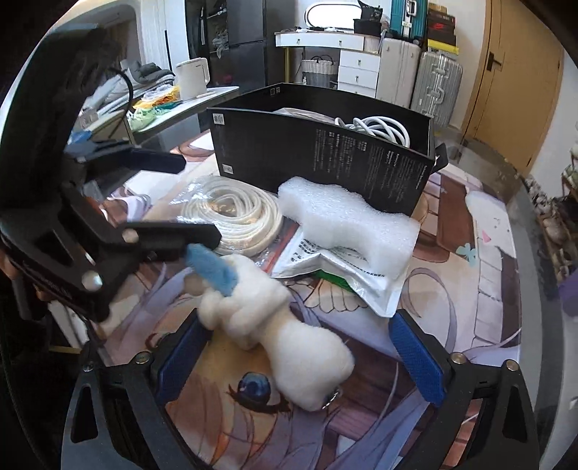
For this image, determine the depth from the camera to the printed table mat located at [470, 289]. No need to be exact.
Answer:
13 centimetres
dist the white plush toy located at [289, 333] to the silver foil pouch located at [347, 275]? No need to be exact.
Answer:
5 centimetres
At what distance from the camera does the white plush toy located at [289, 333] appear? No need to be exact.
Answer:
9 centimetres
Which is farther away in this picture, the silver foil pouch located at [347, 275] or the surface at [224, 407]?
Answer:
the silver foil pouch located at [347, 275]
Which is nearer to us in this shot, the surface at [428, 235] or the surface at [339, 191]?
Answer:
the surface at [339, 191]
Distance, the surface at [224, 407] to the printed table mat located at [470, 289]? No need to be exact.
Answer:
18 centimetres
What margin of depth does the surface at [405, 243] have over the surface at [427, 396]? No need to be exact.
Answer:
5 centimetres
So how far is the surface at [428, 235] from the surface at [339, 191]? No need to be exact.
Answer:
9 centimetres
